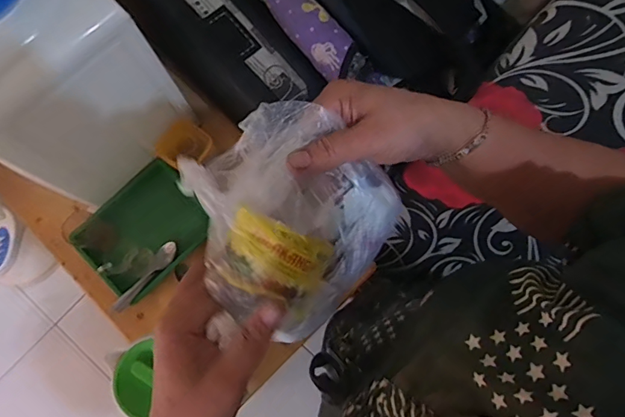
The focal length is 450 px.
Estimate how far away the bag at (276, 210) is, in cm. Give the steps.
Endpoints: (290, 100), (290, 341)
Actual size: about 17.5 cm
Size in the image = 341 - 100 = 241 px
Depth = focal length * actual size / size in the image = 450 * 17.5 / 241 = 32.7 cm
